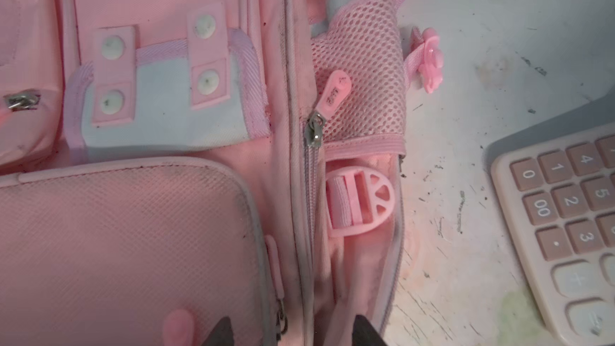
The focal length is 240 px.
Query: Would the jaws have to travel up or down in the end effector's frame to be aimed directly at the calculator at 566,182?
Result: Up
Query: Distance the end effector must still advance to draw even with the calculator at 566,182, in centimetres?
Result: 7.3 cm
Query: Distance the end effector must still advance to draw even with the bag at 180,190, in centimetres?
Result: 4.2 cm
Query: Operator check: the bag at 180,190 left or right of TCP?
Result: Left
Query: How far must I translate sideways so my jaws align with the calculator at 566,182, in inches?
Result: Right: 6.9 in
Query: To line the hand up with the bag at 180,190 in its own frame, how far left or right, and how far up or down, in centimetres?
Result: Left: 5.2 cm / up: 3.6 cm
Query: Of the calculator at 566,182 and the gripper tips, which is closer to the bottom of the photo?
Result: The gripper tips
